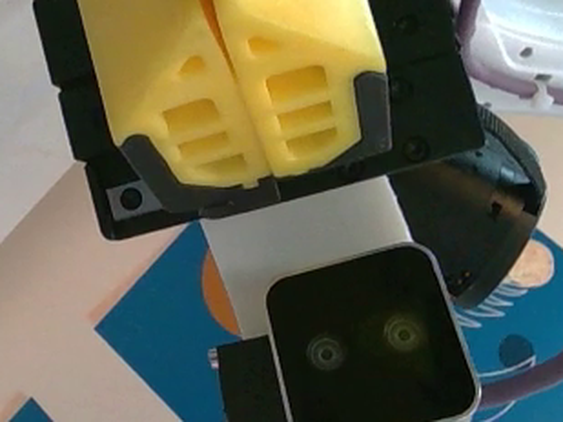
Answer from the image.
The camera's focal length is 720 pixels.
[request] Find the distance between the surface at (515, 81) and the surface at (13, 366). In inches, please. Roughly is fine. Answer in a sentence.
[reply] The Euclidean distance from the surface at (515, 81) to the surface at (13, 366) measures 27in.
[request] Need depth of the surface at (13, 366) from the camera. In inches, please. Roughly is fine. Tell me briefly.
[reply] The scene depth at the surface at (13, 366) is 32in.
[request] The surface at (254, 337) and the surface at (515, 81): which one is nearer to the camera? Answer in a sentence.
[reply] Comparing the surface at (254, 337) with the surface at (515, 81), the nearer to the camera is the surface at (254, 337).
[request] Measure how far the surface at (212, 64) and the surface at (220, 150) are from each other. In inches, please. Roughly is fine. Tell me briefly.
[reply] The surface at (212, 64) and the surface at (220, 150) are 1in apart.
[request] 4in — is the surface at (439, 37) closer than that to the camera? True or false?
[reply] false
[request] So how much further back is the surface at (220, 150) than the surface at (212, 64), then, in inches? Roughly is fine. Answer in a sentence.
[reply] From the camera, the surface at (220, 150) is more distant than the surface at (212, 64) by 1in.
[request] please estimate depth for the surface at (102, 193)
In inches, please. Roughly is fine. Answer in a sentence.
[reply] Relative to the camera, the surface at (102, 193) sits at a depth of 7in.
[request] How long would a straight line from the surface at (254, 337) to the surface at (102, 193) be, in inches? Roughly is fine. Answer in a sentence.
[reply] The segment joining the surface at (254, 337) and the surface at (102, 193) has a length of 2in.
